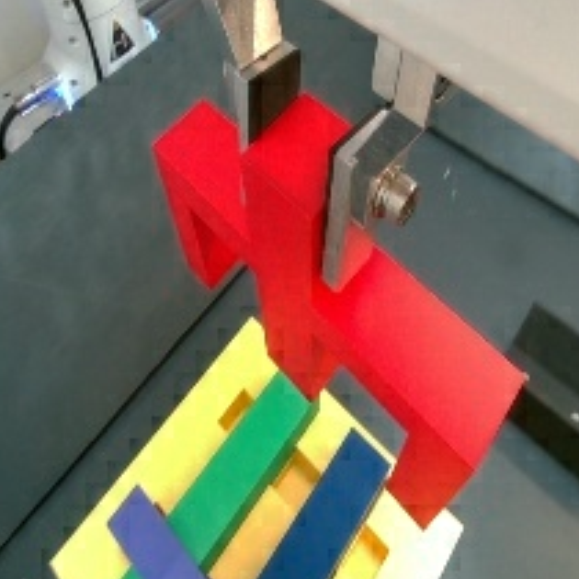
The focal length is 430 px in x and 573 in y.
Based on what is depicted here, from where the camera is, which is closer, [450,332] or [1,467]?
[450,332]

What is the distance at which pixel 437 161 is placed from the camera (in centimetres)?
59.3

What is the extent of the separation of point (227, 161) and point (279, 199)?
6.3 centimetres

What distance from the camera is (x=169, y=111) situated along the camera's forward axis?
0.466 m

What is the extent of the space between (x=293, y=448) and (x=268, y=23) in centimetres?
28.1

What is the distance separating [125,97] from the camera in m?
0.440

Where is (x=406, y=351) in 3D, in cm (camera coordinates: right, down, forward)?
(4.0, 1.6, 14.8)

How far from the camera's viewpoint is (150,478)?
35.7cm

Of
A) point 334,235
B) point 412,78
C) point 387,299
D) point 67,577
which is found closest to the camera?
point 412,78

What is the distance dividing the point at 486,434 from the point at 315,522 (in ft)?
0.668

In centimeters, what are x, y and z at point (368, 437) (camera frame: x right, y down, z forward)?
(6.7, 9.4, 36.7)

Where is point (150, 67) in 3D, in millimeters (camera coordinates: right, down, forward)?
(-146, -175, 453)

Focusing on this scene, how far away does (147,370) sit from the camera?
45.4cm

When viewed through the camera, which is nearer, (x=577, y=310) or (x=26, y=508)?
(x=26, y=508)

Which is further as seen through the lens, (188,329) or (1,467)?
(188,329)

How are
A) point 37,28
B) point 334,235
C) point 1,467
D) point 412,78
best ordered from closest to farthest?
point 412,78, point 334,235, point 1,467, point 37,28

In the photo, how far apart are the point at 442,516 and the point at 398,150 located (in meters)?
0.287

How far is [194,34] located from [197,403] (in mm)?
305

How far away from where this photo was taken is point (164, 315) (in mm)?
463

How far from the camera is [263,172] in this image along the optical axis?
5.46 inches

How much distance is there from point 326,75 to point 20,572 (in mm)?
544

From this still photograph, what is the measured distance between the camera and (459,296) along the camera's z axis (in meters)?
0.493

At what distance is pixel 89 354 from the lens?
42.3 centimetres
